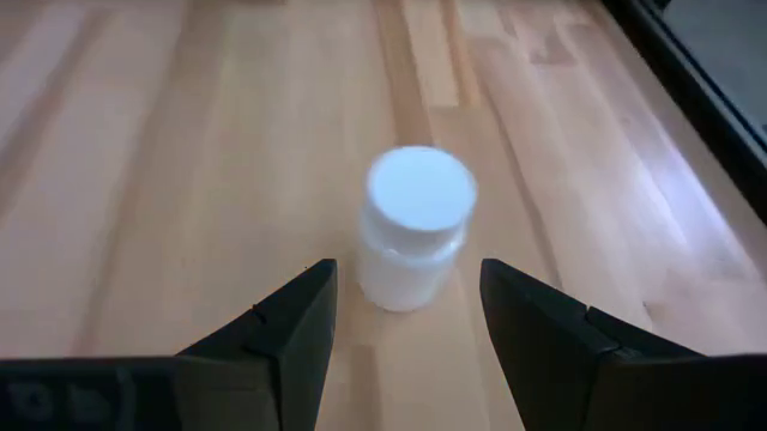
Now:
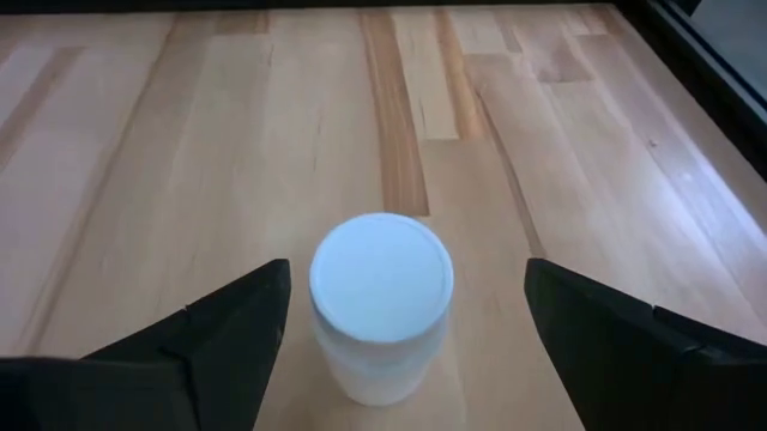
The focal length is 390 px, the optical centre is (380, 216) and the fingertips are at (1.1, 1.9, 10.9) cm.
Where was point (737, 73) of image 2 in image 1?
[702, 69]
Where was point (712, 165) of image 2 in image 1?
[678, 149]
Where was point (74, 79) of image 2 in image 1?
[109, 39]
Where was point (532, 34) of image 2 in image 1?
[526, 19]
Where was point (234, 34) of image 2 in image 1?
[255, 4]
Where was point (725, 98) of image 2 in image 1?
[691, 91]
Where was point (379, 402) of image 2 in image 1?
[399, 308]
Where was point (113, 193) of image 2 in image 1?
[158, 143]
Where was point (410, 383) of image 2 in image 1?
[425, 291]
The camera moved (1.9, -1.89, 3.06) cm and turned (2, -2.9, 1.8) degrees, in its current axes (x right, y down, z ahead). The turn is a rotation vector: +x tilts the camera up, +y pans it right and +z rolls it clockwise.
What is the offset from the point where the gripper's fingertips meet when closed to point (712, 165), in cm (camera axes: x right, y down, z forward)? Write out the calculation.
Same point in image 1: (678, 149)
Lens distortion: small, but the point shifts too little to triangulate reliably
Depth ≈ 21.2 cm
Right of the camera ≈ 18.3 cm
Down from the camera ≈ -2.8 cm
Offset = (right, down, depth) - fingertips = (18.3, -2.8, 21.2) - (1.1, 1.9, 10.9) = (17.2, -4.7, 10.3) cm
Would the fingertips close on that exact spot? no
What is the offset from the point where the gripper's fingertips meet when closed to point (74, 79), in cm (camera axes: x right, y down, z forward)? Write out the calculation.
Same point in image 1: (109, 39)
Lens distortion: small
With the camera's turn undone = (109, 39) rotated by (-2, 2.9, -1.8) degrees = (136, 68)
Shift in x = 136 - 74 = 62 px
Pixels from centre = 136 - 380 = -244 px
Depth = (focal length × move right - pixels from centre × move ahead) / shift = (390 × 1.9 - (-244) × 3.06) / 62 = (741 - (-746.64)) / 62 = 1487.64 / 62 = 24.0 cm
Right of the camera ≈ -19.1 cm
Down from the camera ≈ -8.5 cm
Offset = (right, down, depth) - fingertips = (-19.1, -8.5, 24.0) - (1.1, 1.9, 10.9) = (-20.2, -10.4, 13.1) cm
Would the fingertips close on that exact spot? no
